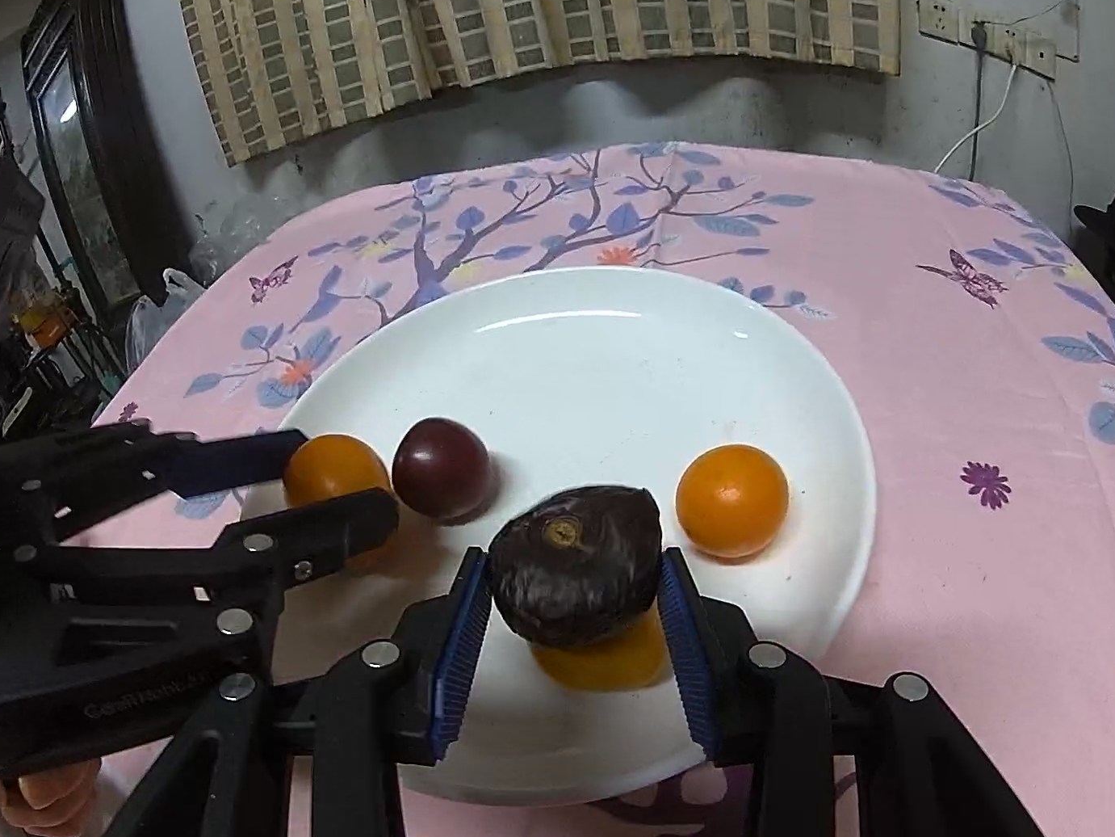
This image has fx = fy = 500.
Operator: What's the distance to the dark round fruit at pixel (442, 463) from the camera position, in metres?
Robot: Approximately 0.175 m
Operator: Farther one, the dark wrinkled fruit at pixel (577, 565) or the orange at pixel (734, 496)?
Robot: The orange
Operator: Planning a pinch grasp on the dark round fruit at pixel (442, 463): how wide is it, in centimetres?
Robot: Approximately 3.9 cm
